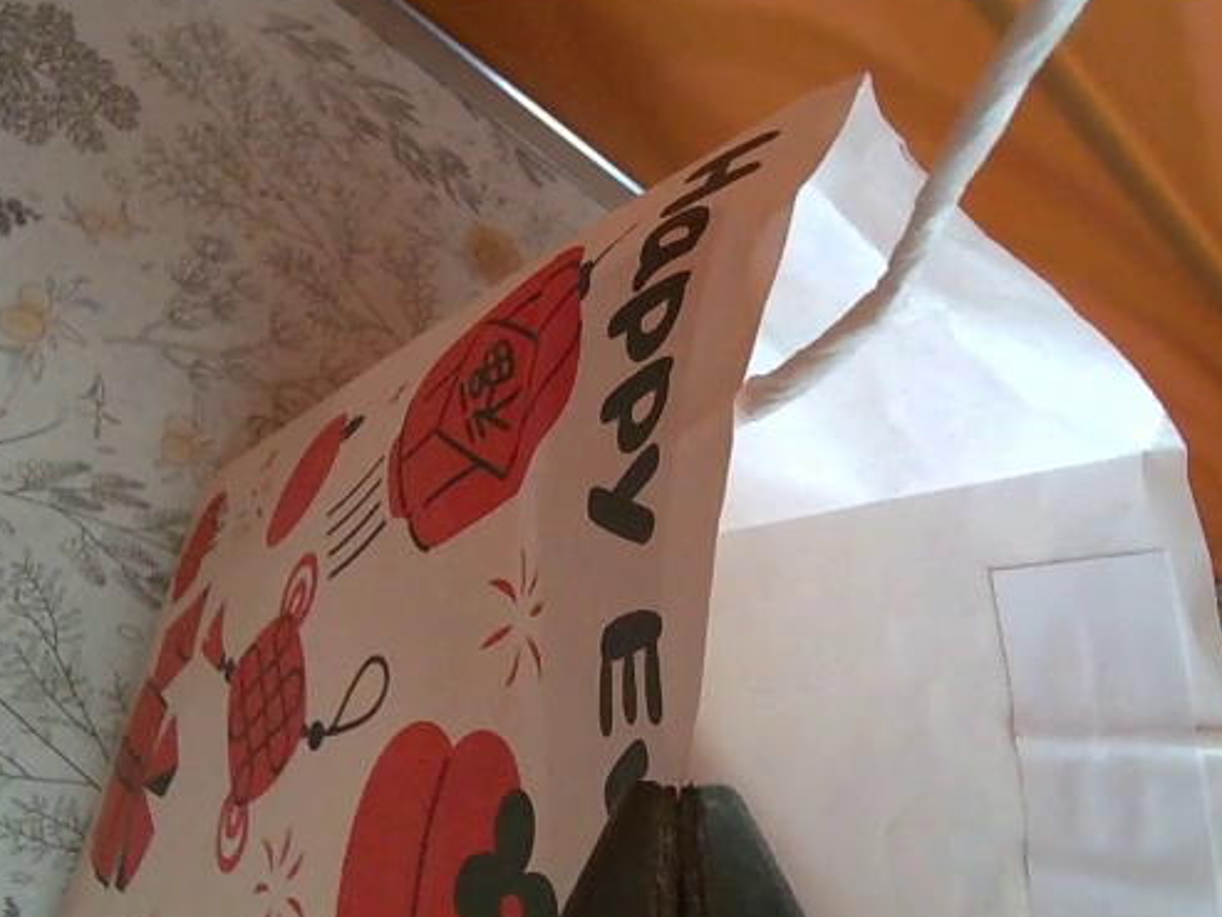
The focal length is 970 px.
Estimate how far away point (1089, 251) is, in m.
0.52
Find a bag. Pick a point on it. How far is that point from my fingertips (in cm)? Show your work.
Where the fingertips would meet: at (675, 828), depth ~ 9.6 cm
Bag: at (467, 610), depth ~ 15.6 cm
Ahead = object depth - fingertip depth = 15.6 - 9.6 = 6.0 cm
Right of the fingertips ~ -3.2 cm
Down from the fingertips ~ -1.4 cm
Straight-line distance = sqrt(ahead**2 + right**2 + down**2) = sqrt(6.0**2 + (-3.2)**2 + (-1.4)**2) = 6.9 cm
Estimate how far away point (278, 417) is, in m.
0.34
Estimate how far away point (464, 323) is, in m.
0.20
